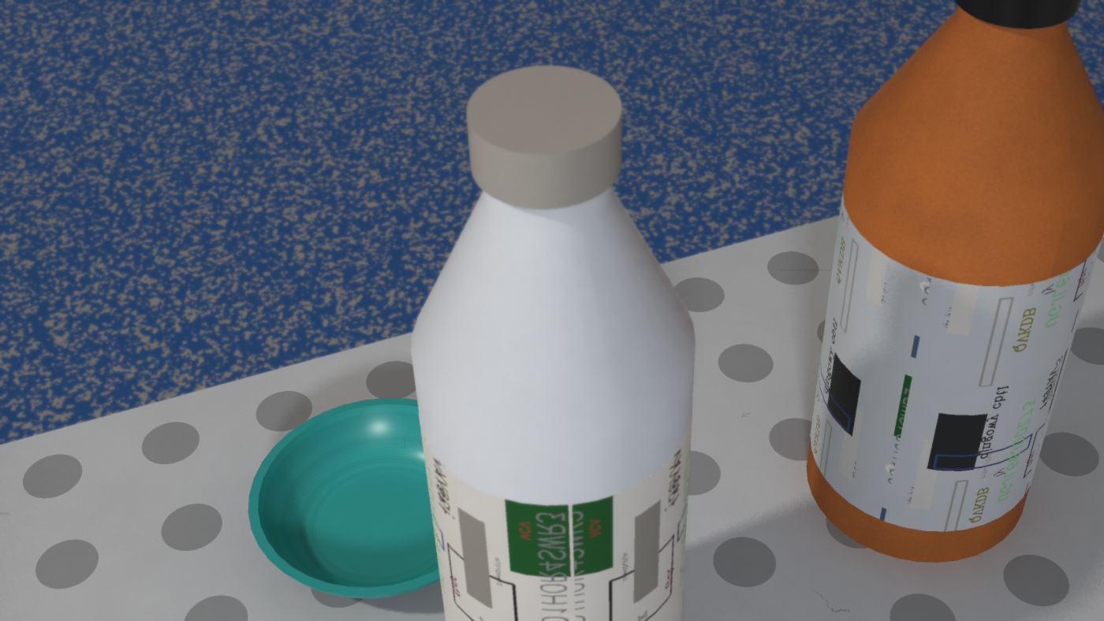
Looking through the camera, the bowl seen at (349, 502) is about 0.466m away.
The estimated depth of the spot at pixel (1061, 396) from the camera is 0.497m.
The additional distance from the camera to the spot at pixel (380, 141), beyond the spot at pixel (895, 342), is 1.702m.
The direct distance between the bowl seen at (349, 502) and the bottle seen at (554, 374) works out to 0.189m.
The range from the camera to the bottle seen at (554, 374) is 0.295m.
